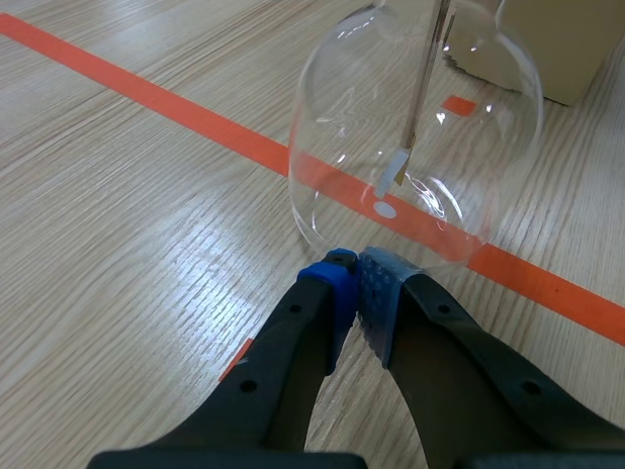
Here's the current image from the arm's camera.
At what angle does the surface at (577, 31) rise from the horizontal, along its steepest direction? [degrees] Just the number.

89

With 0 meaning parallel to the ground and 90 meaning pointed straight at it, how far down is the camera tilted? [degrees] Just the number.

52

